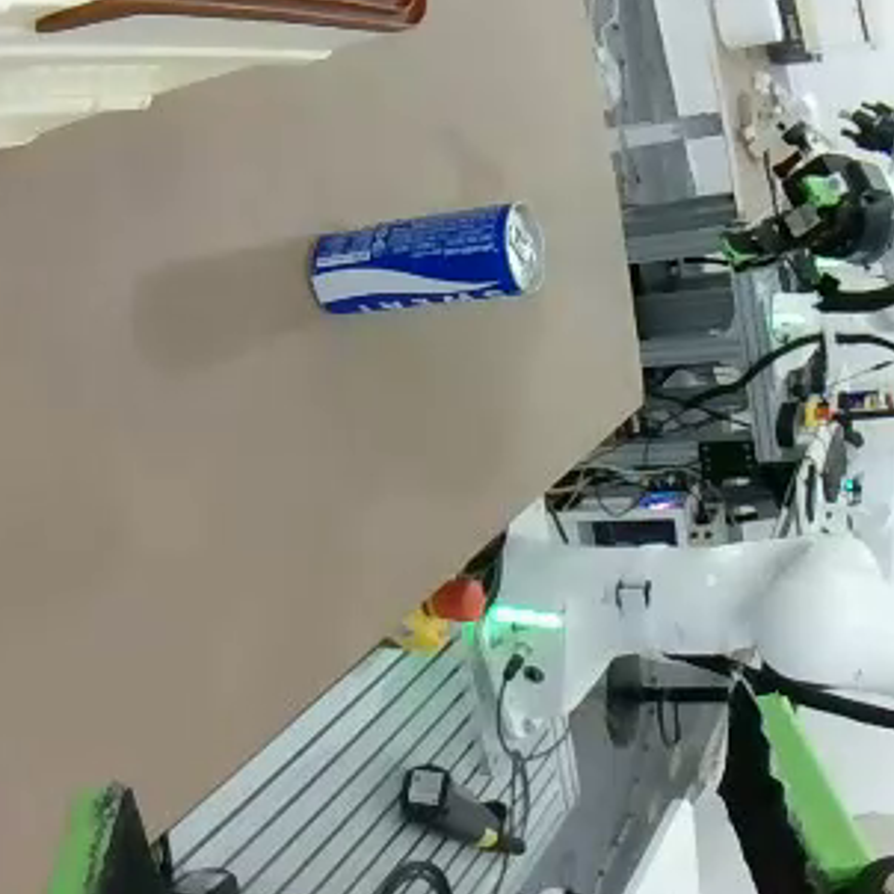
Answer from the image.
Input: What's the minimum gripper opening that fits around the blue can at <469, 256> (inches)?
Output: 2.0
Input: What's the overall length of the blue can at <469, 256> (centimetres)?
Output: 13.4
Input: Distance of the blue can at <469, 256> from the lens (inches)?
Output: 22.9
